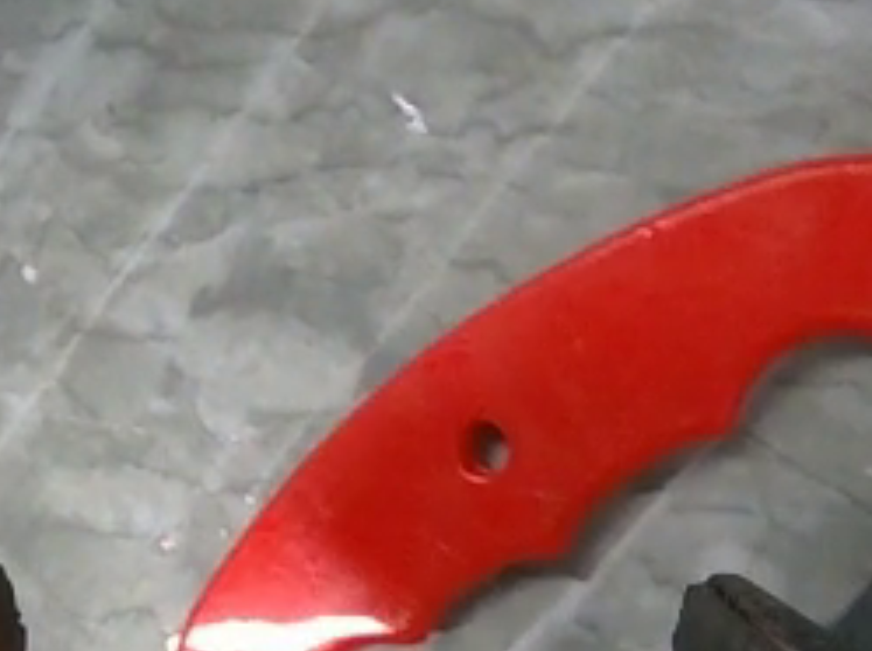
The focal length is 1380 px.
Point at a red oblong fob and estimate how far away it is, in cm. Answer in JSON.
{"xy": [611, 362], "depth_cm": 15.8}
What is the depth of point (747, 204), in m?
0.15
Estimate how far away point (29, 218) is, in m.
0.20
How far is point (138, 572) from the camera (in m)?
0.20
